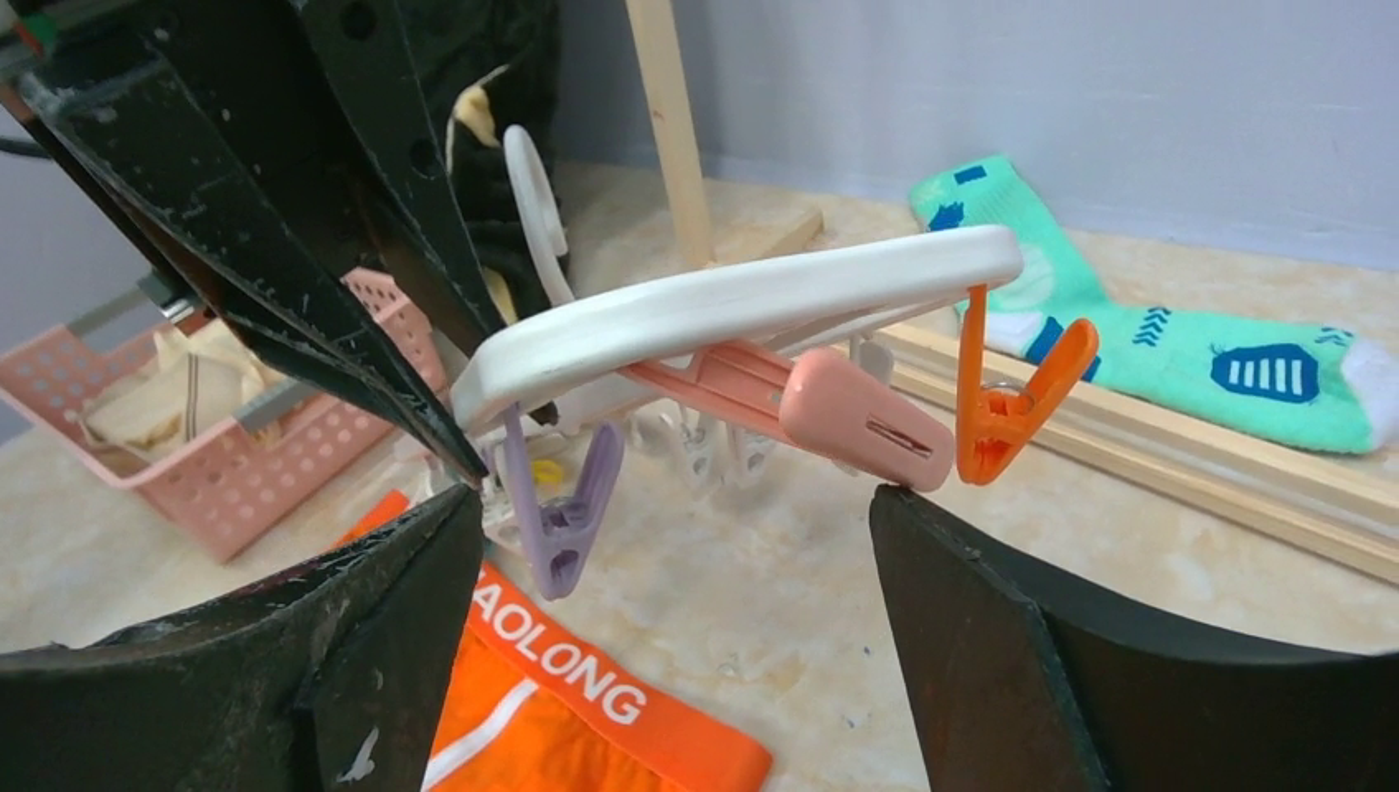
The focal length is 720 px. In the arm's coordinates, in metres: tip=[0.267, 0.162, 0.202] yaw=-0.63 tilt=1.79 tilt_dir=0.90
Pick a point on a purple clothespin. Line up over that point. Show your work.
Purple clothespin: pixel (561, 523)
Going straight down, the gripper lands at: (681, 499)
Gap right in the picture ≈ -0.043 m
Gap up in the picture ≈ 0.038 m, ignoring height (the point only appears below the landing spot because of the viewpoint)
Picture right, in the arm's axes = (cos(yaw), sin(yaw)) = (cos(-0.63), sin(-0.63)) = (0.808, -0.589)
Picture up, in the arm's axes = (-sin(yaw), cos(yaw)) = (0.589, 0.808)
Move = gap right · picture right + gap up · picture up = -0.043 · (0.808, -0.589) + 0.038 · (0.589, 0.808) = (-0.012, 0.056) m
Target = tip + move = (0.267, 0.162) + (-0.012, 0.056) = (0.255, 0.218) m
Distance to move = √((-0.012)² + 0.056²) = 0.057 m
Lined up to begin with (within 0.02 m)? 0.057 ≥ 0.02, so no
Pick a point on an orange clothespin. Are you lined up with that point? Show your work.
Orange clothespin: pixel (1003, 411)
Going straight down, the gripper lands at: (681, 499)
Gap right in the picture ≈ 0.084 m
Gap up in the picture ≈ 0.046 m
Picture right, in the arm's axes = (cos(yaw), sin(yaw)) = (cos(-0.63), sin(-0.63)) = (0.808, -0.589)
Picture up, in the arm's axes = (-sin(yaw), cos(yaw)) = (0.589, 0.808)
Move = gap right · picture right + gap up · picture up = 0.084 · (0.808, -0.589) + 0.046 · (0.589, 0.808) = (0.095, -0.012) m
Target = tip + move = (0.267, 0.162) + (0.095, -0.012) = (0.362, 0.150) m
Distance to move = √(0.095² + (-0.012)²) = 0.096 m
Lined up (within 0.02 m)? 0.096 ≥ 0.02, so no
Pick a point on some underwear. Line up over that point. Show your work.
Underwear: pixel (556, 725)
Going straight down, the gripper lands at: (681, 499)
Gap right in the picture ≈ -0.088 m
Gap up in the picture ≈ 0.055 m, ignoring height (the point only appears below the landing spot because of the viewpoint)
Picture right, in the arm's axes = (cos(yaw), sin(yaw)) = (cos(-0.63), sin(-0.63)) = (0.808, -0.589)
Picture up, in the arm's axes = (-sin(yaw), cos(yaw)) = (0.589, 0.808)
Move = gap right · picture right + gap up · picture up = -0.088 · (0.808, -0.589) + 0.055 · (0.589, 0.808) = (-0.039, 0.096) m
Target = tip + move = (0.267, 0.162) + (-0.039, 0.096) = (0.228, 0.258) m
Distance to move = √((-0.039)² + 0.096²) = 0.104 m
Lined up to begin with (within 0.02 m)? 0.104 ≥ 0.02, so no
